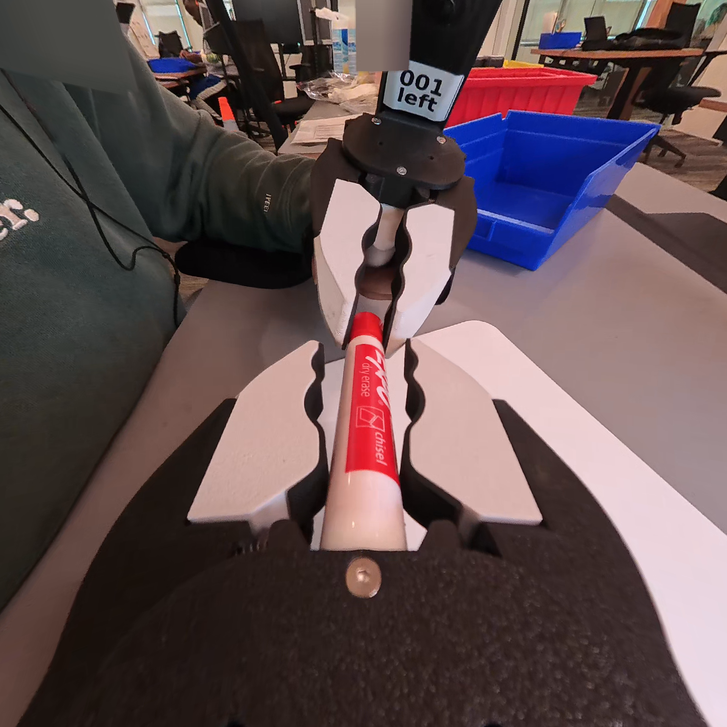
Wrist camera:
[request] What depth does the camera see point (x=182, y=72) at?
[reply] 309.9 cm.
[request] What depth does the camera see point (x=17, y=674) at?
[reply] 13.4 cm.
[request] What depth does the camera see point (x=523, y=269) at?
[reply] 35.8 cm.
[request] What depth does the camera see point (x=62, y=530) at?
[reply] 17.4 cm.
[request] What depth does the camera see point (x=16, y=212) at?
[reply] 16.8 cm.
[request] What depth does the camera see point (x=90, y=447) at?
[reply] 19.3 cm.
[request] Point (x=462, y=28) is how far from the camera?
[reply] That's 13.5 cm.
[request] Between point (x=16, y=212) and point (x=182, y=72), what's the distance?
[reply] approx 442.0 cm
